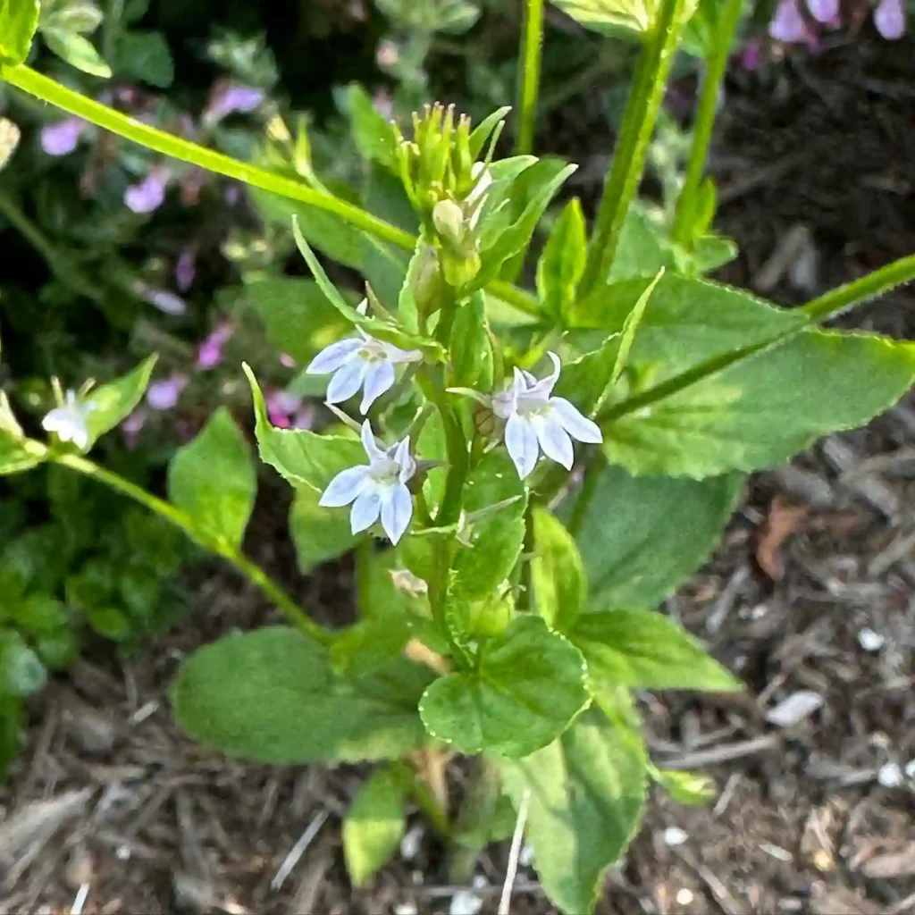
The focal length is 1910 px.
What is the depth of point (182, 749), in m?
0.328
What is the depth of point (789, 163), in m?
0.382
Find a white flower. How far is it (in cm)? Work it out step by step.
Pixel: (541, 421)
Endpoints: (516, 369), (571, 468)
Apparent size = sqrt((571 - 516)^2 + (468 - 369)^2) = 113 px
Actual size: about 1.2 cm
Distance from the camera = focal length * actual size / apparent size = 1910 * 1.2 / 113 = 20.3 cm
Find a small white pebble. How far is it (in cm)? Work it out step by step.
Pixel: (794, 709)
Endpoints: (768, 721), (821, 695)
Apparent size = sqrt((821 - 768)^2 + (721 - 695)^2) = 59 px
Actual size: about 1.0 cm
Distance from the camera = focal length * actual size / apparent size = 1910 * 1.0 / 59 = 32.4 cm
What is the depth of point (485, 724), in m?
0.229
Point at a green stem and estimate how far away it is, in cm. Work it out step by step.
Pixel: (197, 537)
Endpoints: (49, 449), (330, 633)
Apparent size = sqrt((330 - 49)^2 + (633 - 449)^2) = 336 px
Actual size: about 4.5 cm
Distance from the camera = focal length * actual size / apparent size = 1910 * 4.5 / 336 = 25.6 cm
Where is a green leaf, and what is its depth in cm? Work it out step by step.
Pixel: (296, 700)
Endpoints: (173, 686), (418, 717)
Apparent size = sqrt((418 - 173)^2 + (717 - 686)^2) = 247 px
Actual size: about 3.6 cm
Distance from the camera = focal length * actual size / apparent size = 1910 * 3.6 / 247 = 27.8 cm
